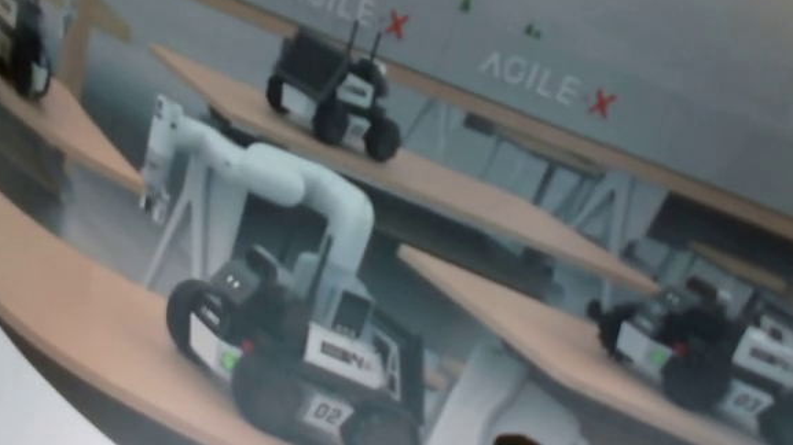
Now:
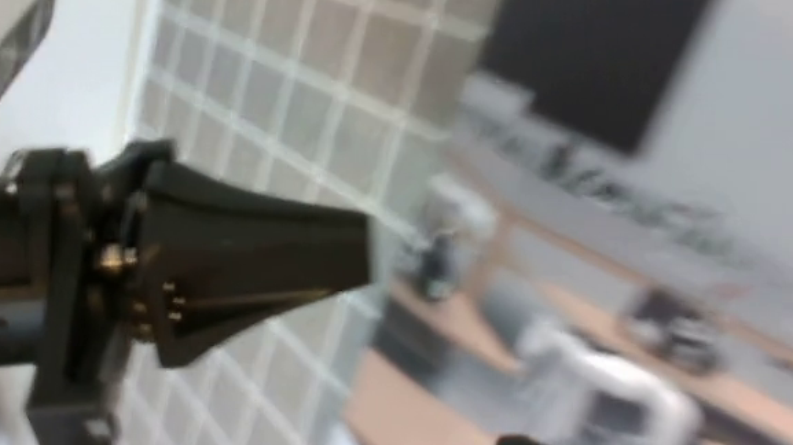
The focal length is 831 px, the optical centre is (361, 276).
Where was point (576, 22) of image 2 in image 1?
out of view
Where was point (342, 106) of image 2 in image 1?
out of view
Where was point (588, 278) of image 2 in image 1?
[214, 31]
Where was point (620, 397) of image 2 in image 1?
[284, 204]
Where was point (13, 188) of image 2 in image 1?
out of view
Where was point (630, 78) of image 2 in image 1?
out of view
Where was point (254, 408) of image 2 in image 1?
out of view
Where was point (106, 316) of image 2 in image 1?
out of view
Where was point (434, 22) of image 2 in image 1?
out of view
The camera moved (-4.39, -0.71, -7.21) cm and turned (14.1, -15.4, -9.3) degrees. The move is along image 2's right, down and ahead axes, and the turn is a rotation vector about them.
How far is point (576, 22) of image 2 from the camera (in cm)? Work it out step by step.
Match in image 1: out of view, so can't triangulate
Depth ≈ 25.6 cm
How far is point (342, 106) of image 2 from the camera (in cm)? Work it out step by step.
Match in image 1: out of view, so can't triangulate
Depth ≈ 36.7 cm
